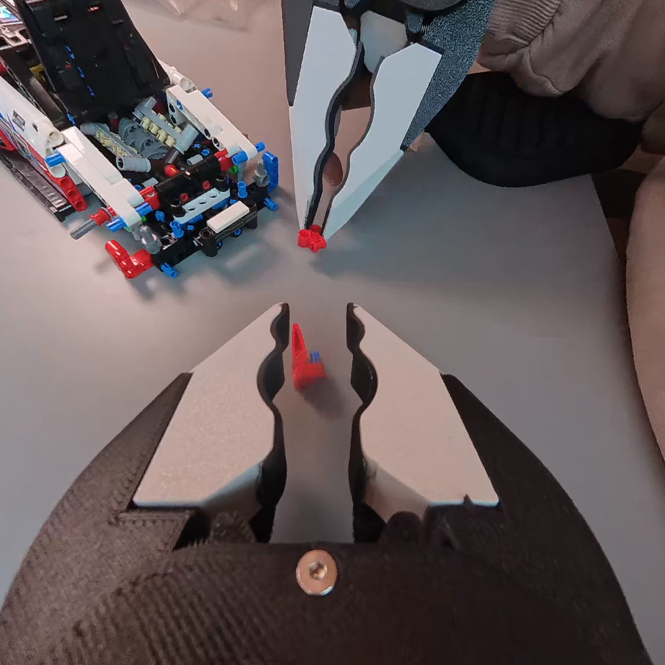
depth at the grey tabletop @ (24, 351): 16.4 cm
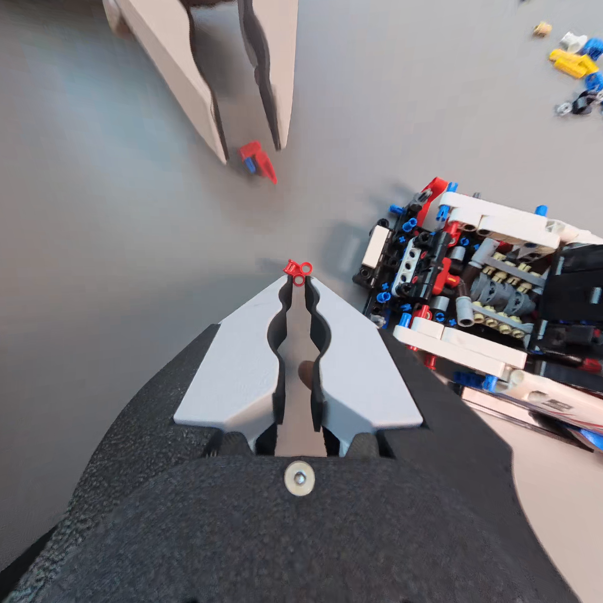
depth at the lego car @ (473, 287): 14.7 cm
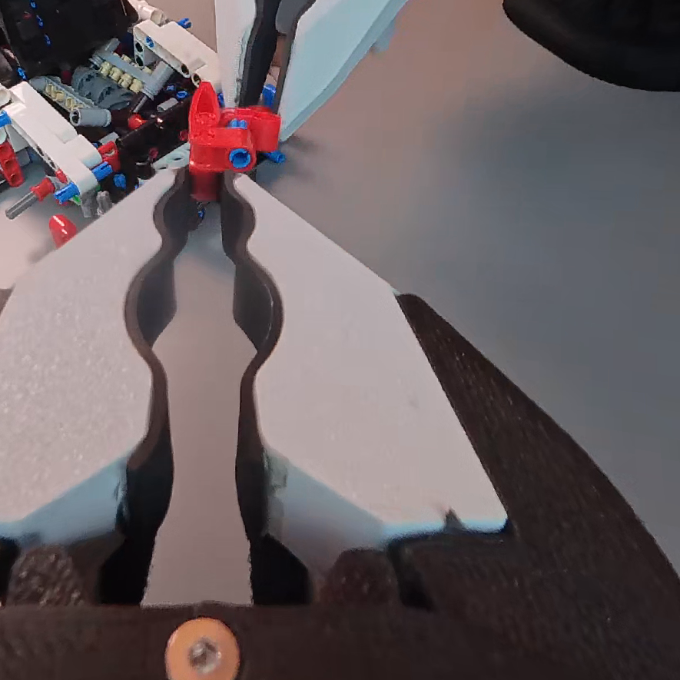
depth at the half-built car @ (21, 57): 21.6 cm
